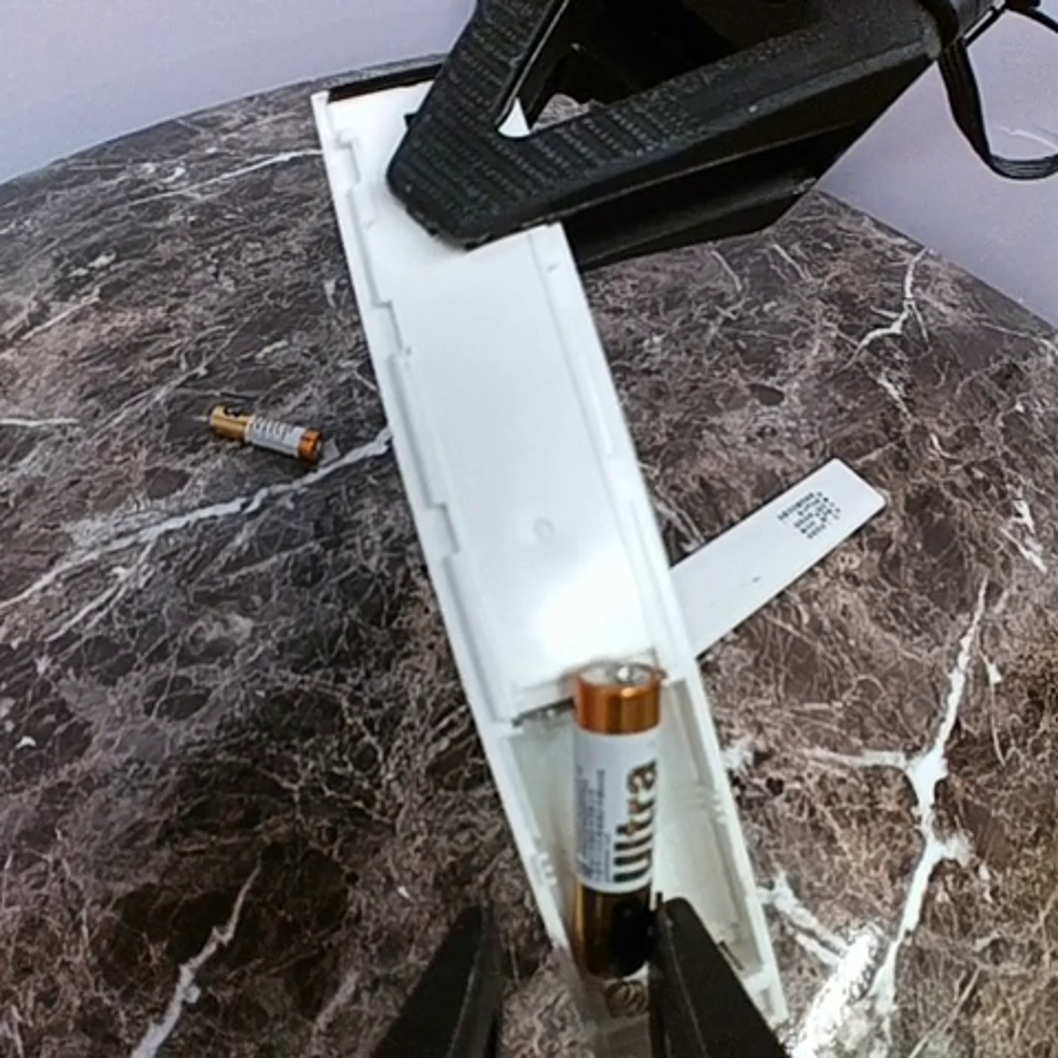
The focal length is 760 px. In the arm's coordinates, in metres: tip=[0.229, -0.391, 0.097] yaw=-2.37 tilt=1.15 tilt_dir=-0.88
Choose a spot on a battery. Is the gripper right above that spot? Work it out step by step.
Battery: pixel (613, 693)
Spot straight below the gripper: (577, 932)
Offset right in the image ~ -0.001 m
Offset up in the image ~ 0.019 m
Image right, in the arm's axes = (cos(yaw), sin(yaw)) = (cos(-2.37), sin(-2.37)) = (-0.717, -0.697)
Image up, in the arm's axes = (-sin(yaw), cos(yaw)) = (0.697, -0.717)
Move = offset right * image right + offset up * image up = -0.001 * (-0.717, -0.697) + 0.019 * (0.697, -0.717) = (0.014, -0.013) m
Goal = tip + move = (0.229, -0.391) + (0.014, -0.013) = (0.243, -0.404) m
Length of the move = sqrt(0.014**2 + (-0.013)**2) = 0.019 m
Lined up (within 0.02 m)? 0.019 < 0.02, so yes
